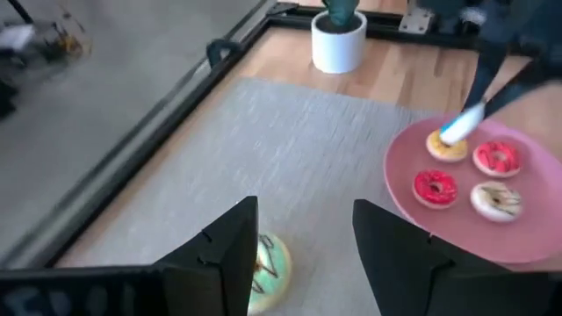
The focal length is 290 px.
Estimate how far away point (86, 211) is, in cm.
37.3
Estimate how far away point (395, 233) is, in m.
0.08
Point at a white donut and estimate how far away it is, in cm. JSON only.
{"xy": [496, 200], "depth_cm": 30.9}
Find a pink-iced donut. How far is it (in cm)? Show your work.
Location: (435, 190)
Opposite edges: (414, 189), (457, 189)
Apparent size = 457 - 414 = 43 px
Real size ≈ 4.7 cm
Distance = focal length * real size / apparent size = 290 * 4.7 / 43 = 31.7 cm
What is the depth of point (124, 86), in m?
2.25
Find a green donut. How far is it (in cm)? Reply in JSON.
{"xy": [272, 271], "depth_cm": 28.2}
